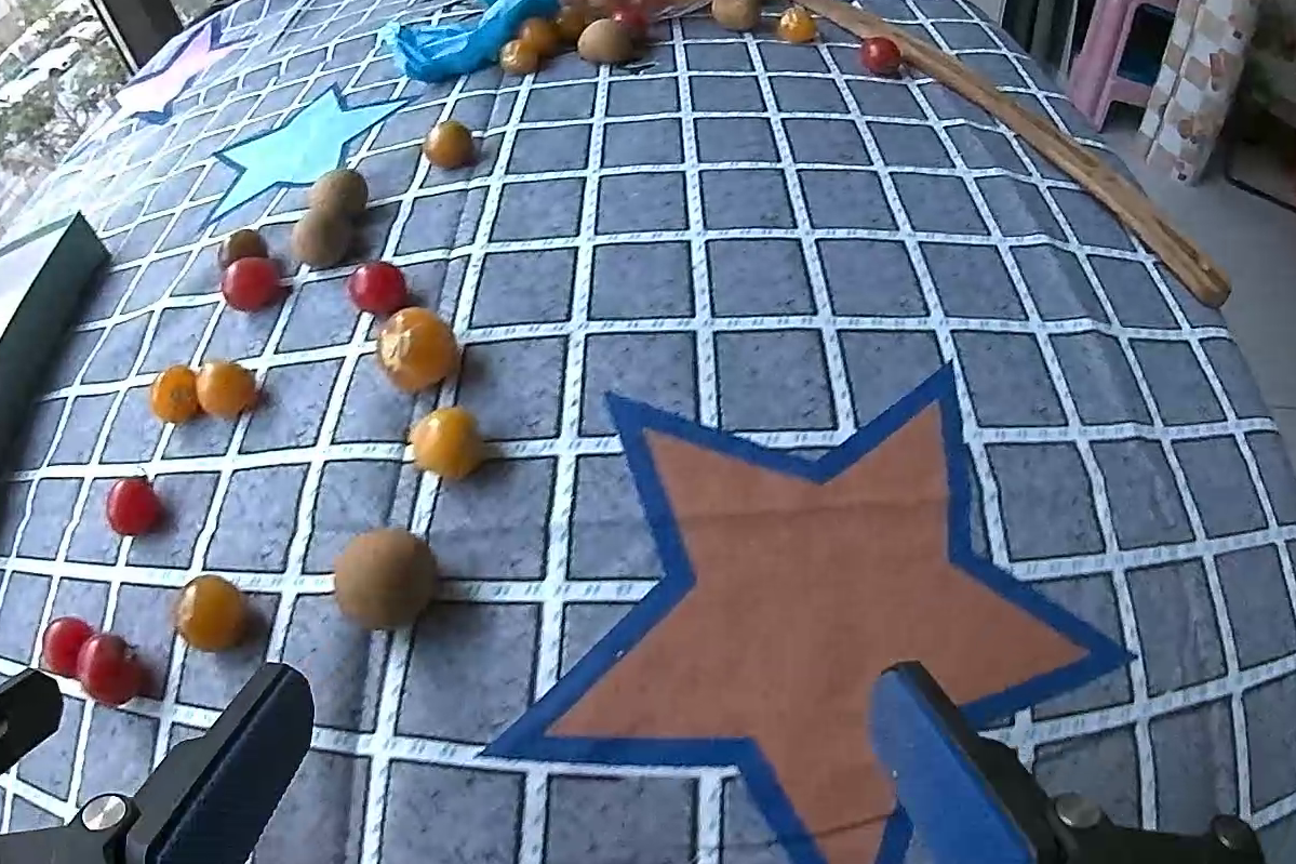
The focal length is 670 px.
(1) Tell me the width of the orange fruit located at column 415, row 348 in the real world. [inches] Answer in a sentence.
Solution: The breadth of the orange fruit located at column 415, row 348 is about 0.9 in.
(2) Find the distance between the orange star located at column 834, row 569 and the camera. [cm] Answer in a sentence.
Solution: The camera sees the orange star located at column 834, row 569 at a depth of 15.7 cm.
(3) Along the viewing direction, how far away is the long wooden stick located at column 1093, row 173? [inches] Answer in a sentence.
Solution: The long wooden stick located at column 1093, row 173 sits 8.1 in from the camera.
